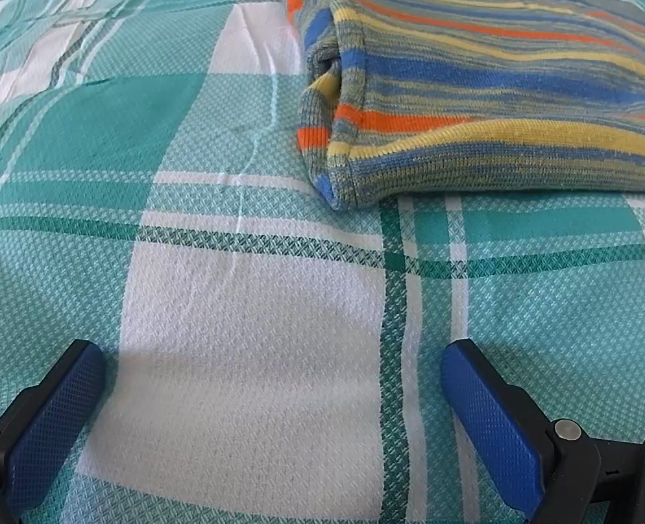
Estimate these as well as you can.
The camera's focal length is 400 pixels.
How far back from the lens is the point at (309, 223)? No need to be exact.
0.11 m.
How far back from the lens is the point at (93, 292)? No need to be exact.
0.10 m.
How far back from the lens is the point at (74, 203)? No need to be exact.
0.12 m.
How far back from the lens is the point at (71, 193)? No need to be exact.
0.12 m.
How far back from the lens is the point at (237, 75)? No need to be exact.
0.16 m.
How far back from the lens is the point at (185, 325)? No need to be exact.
0.10 m.
